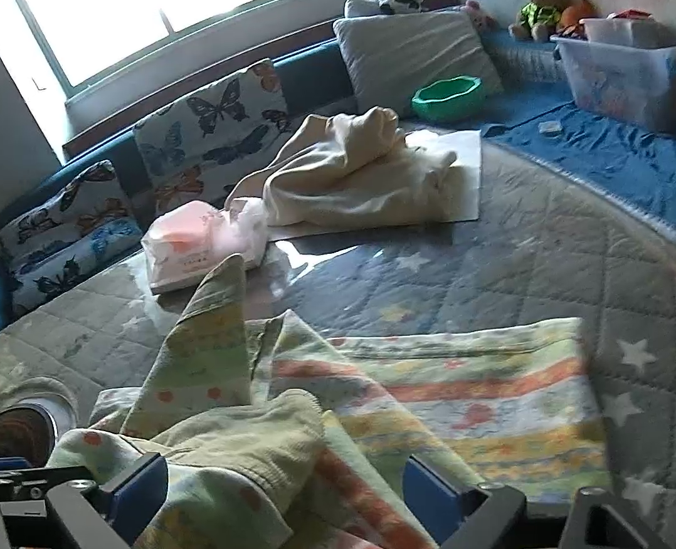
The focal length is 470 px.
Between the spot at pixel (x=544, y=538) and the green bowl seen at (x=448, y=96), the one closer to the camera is the spot at pixel (x=544, y=538).
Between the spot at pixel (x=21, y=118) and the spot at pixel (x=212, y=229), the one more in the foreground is the spot at pixel (x=212, y=229).
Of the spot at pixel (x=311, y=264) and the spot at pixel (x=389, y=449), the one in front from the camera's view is the spot at pixel (x=389, y=449).
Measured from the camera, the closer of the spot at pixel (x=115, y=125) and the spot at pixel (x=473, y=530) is the spot at pixel (x=473, y=530).
